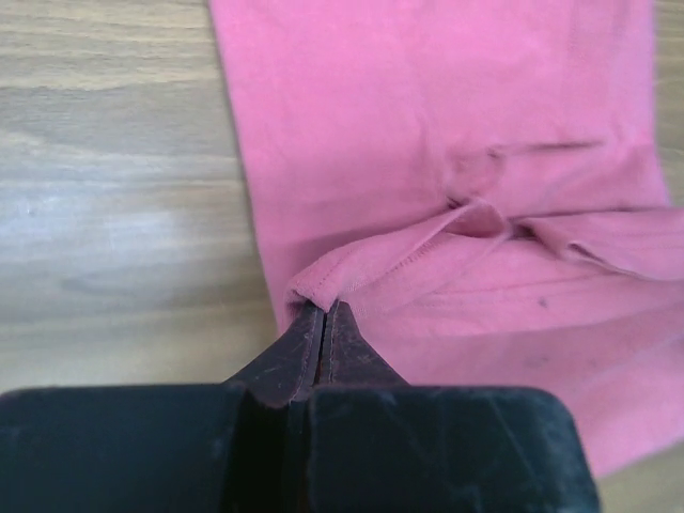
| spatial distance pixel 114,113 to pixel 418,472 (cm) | 19.0 |
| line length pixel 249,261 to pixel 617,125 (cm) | 21.9 |
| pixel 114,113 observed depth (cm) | 17.1 |
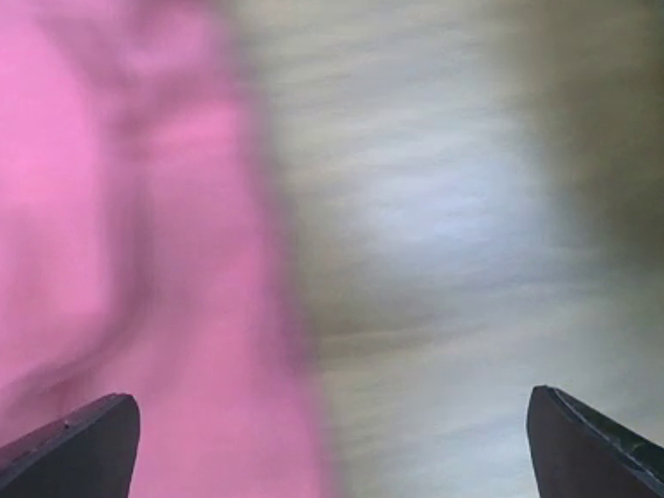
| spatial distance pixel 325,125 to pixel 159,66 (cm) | 5.5 |
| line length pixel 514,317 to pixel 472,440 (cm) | 4.5 |
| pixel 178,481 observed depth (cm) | 22.9 |
